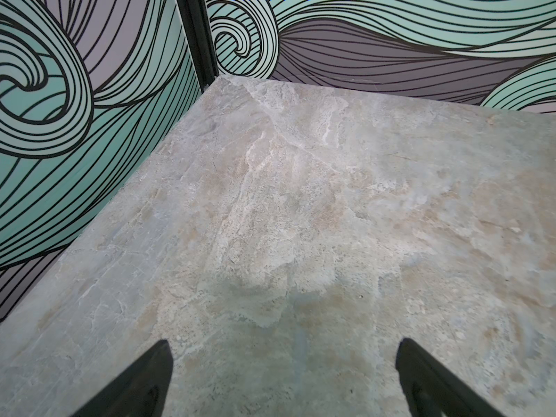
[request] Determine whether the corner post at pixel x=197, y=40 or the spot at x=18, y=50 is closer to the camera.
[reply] The spot at x=18, y=50
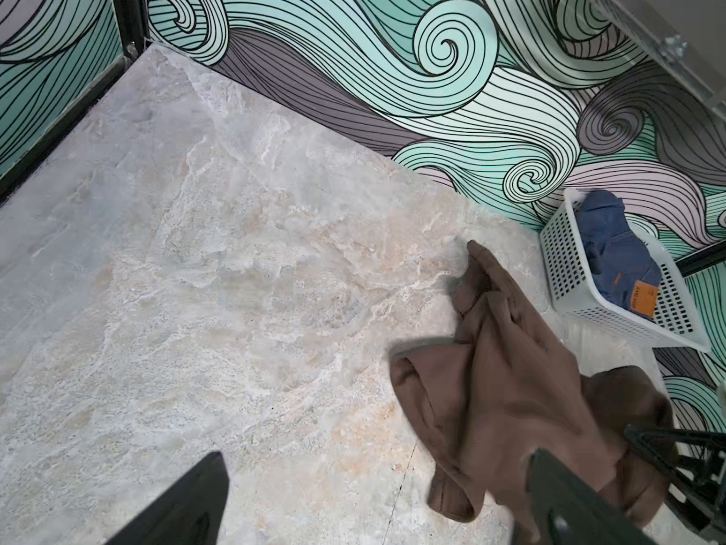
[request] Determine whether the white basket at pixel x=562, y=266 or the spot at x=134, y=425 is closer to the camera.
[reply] The spot at x=134, y=425
